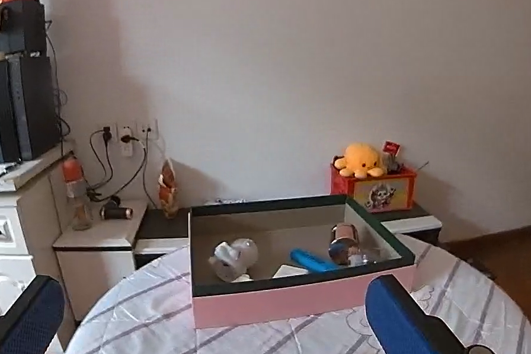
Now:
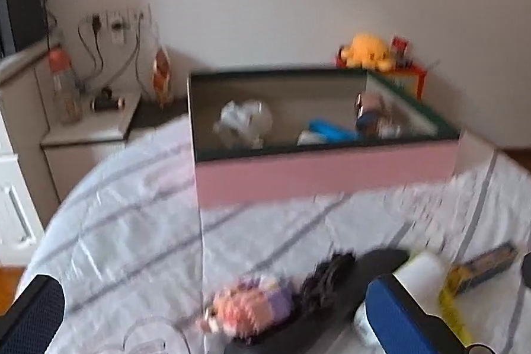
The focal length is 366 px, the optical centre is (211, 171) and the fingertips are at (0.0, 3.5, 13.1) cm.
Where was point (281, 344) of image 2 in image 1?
out of view
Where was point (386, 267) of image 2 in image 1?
out of view
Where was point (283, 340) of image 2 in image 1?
out of view
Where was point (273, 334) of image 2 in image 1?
out of view
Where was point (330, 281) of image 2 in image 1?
out of view
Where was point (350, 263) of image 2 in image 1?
out of view
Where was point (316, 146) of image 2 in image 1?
[291, 278]
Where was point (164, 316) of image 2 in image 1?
out of view
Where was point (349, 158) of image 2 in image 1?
[319, 286]
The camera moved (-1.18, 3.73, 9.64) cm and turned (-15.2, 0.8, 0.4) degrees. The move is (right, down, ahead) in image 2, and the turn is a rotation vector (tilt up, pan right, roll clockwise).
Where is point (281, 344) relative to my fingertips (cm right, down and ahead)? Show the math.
Same point in image 1: out of view, so can't triangulate
Estimated depth ≈ 18.0 cm
Right of the camera ≈ 3.8 cm
Down from the camera ≈ 9.4 cm
Offset = (right, down, depth) - fingertips = (3.8, 9.4, 18.0) - (0.0, 3.5, 13.1) = (3.8, 5.9, 4.9) cm
Is that point where the fingertips would close? no
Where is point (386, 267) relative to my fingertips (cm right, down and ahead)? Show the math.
Same point in image 1: out of view, so can't triangulate
Estimated depth ≈ 22.6 cm
Right of the camera ≈ 12.1 cm
Down from the camera ≈ 6.6 cm
Offset = (right, down, depth) - fingertips = (12.1, 6.6, 22.6) - (0.0, 3.5, 13.1) = (12.1, 3.1, 9.5) cm
Is that point where the fingertips would close? no
